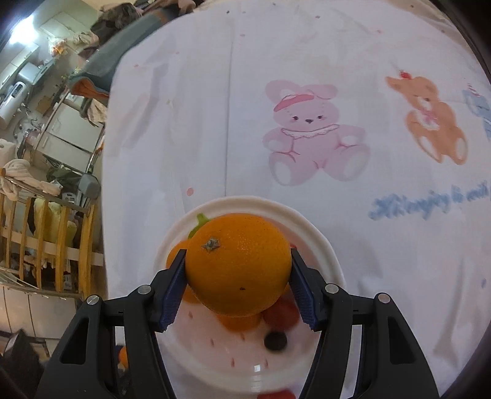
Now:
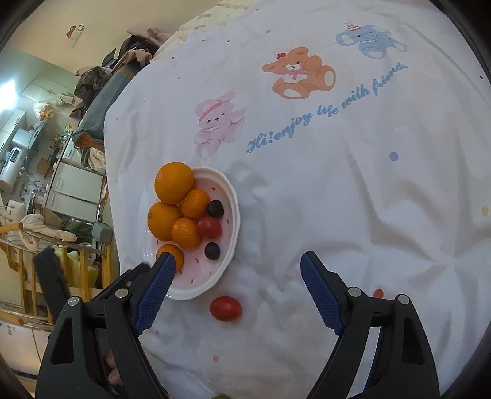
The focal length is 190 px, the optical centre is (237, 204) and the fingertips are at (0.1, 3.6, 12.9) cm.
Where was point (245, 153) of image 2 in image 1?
[366, 216]
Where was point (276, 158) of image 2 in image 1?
[411, 252]
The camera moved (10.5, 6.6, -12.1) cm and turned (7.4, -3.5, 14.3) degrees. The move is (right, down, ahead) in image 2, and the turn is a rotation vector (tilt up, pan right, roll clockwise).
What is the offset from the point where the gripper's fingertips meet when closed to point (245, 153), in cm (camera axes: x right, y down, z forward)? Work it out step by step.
In image 1: (366, 216)
Lens distortion: too large to triangulate
Estimated depth ≈ 24.8 cm
Right of the camera = (x - centre x) * depth / focal length = (245 - 237) * 24.8 / 190 = 1.0 cm
Down from the camera = (y - centre y) * depth / focal length = (153 - 204) * 24.8 / 190 = -6.7 cm
From the fingertips = (right, down, depth) - fingertips = (1.0, -6.7, 24.8) - (0.1, 3.6, 12.9) = (0.9, -10.3, 11.9) cm
Between the fingers? no
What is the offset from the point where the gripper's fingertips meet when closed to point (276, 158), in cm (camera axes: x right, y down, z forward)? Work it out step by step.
In image 1: (411, 252)
Lens distortion: too large to triangulate
Estimated depth ≈ 22.0 cm
Right of the camera ≈ 4.7 cm
Down from the camera ≈ -5.5 cm
From the fingertips = (right, down, depth) - fingertips = (4.7, -5.5, 22.0) - (0.1, 3.6, 12.9) = (4.6, -9.1, 9.1) cm
Between the fingers? no
